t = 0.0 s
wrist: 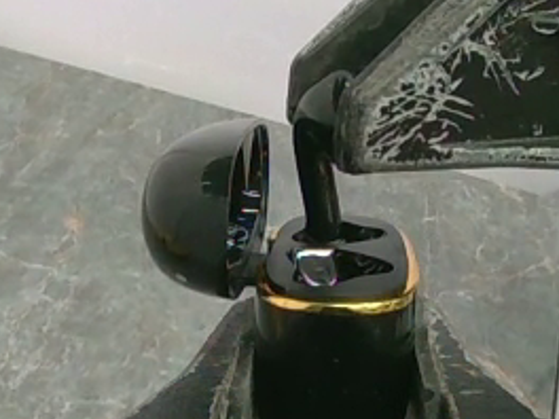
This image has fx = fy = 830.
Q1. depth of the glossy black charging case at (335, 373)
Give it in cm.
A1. 11.5

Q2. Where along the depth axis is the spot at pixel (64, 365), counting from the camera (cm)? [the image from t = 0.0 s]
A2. 50.0

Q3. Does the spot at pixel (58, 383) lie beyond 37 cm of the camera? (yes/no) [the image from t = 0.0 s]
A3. Yes

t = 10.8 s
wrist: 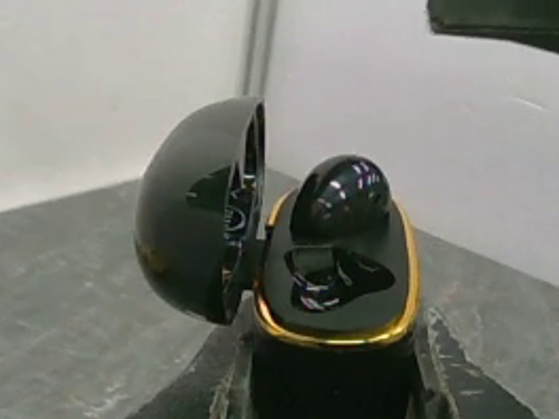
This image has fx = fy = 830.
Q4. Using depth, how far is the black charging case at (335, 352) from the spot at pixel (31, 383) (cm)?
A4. 50.5

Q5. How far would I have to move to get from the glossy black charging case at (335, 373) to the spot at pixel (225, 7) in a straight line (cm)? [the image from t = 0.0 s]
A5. 77.6

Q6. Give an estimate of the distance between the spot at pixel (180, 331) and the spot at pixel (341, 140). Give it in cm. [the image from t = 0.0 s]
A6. 42.8

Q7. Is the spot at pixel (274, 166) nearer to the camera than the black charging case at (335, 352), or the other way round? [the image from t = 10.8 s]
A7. black charging case at (335, 352)

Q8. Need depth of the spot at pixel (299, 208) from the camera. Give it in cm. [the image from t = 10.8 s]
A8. 12.5

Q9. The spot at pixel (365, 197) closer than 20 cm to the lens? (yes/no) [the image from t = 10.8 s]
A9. Yes

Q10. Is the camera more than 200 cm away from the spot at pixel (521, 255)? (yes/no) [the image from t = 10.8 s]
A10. No

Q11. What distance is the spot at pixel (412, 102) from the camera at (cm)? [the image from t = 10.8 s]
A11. 95.5

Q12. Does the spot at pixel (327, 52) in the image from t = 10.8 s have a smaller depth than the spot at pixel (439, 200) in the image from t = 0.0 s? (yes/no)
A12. No

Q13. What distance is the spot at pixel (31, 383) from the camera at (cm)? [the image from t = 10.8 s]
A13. 57.6

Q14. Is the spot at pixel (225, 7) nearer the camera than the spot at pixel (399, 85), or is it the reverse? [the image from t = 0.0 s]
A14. spot at pixel (399, 85)

